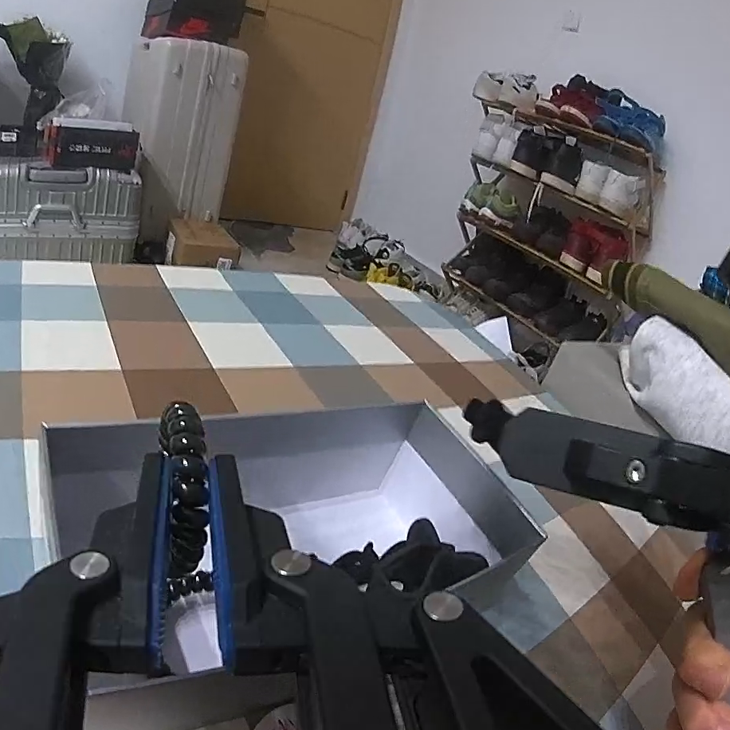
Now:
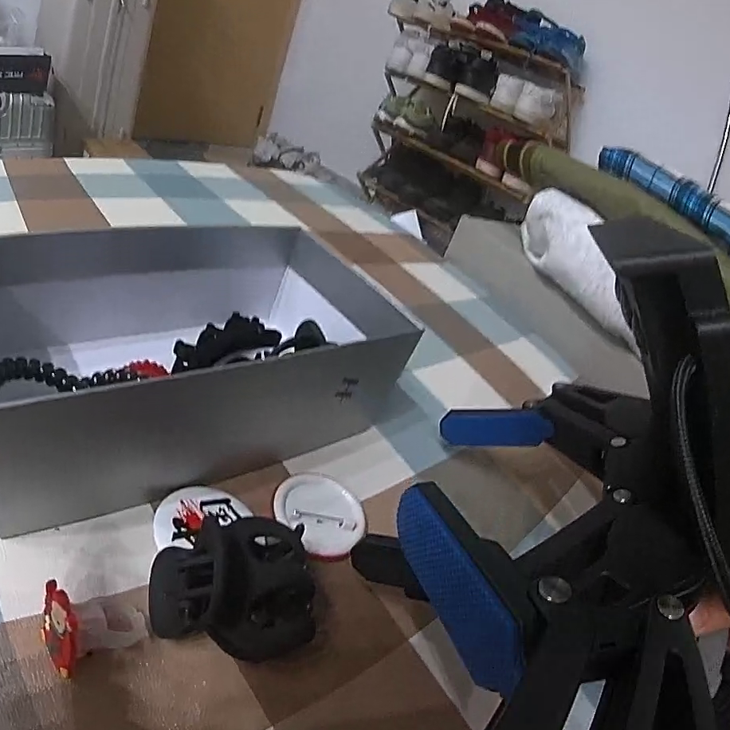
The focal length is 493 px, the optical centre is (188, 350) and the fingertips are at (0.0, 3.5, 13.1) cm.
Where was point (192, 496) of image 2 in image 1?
[291, 716]
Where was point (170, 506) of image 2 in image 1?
[267, 727]
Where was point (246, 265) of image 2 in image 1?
[361, 442]
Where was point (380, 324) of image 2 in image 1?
[507, 533]
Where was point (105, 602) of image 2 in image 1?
out of view
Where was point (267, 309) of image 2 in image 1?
[377, 480]
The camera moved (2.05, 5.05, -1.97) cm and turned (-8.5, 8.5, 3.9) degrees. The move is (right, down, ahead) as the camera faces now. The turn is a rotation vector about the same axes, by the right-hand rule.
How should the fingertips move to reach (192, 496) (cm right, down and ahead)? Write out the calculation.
Same point in image 1: (291, 716)
Lens distortion: too large to triangulate
Estimated depth ≈ 17.8 cm
Right of the camera = (x − centre x) × depth / focal length = (192 − 188) × 17.8 / 493 = 0.1 cm
Down from the camera = (y − centre y) × depth / focal length = (496 − 350) × 17.8 / 493 = 5.3 cm
Offset = (right, down, depth) − fingertips = (0.1, 5.3, 17.8) − (0.0, 3.5, 13.1) = (0.1, 1.8, 4.7) cm
Would the fingertips close on that exact spot? no
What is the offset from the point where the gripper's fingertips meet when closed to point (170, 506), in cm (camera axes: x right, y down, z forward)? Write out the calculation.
Same point in image 1: (267, 727)
Lens distortion: too large to triangulate
Estimated depth ≈ 17.2 cm
Right of the camera ≈ -0.7 cm
Down from the camera ≈ 5.6 cm
Offset = (right, down, depth) − fingertips = (-0.7, 5.6, 17.2) − (0.0, 3.5, 13.1) = (-0.7, 2.1, 4.1) cm
Would the fingertips close on that exact spot? no
